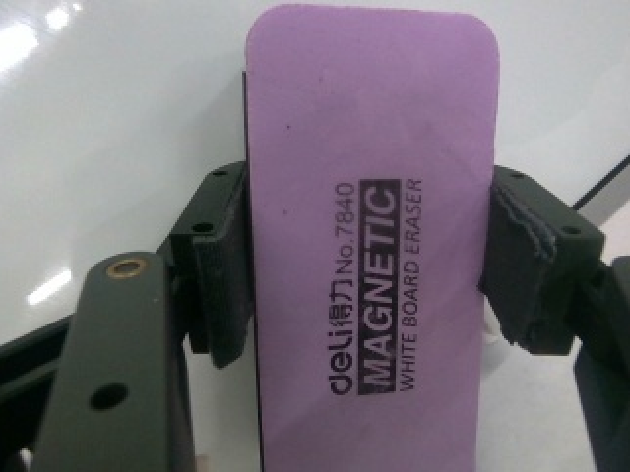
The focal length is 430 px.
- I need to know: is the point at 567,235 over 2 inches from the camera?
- Yes.
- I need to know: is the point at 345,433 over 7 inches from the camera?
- No.
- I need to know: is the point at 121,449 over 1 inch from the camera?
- Yes.
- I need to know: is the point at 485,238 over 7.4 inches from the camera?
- No.
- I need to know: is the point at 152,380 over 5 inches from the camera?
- No.
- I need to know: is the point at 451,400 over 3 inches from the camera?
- Yes.
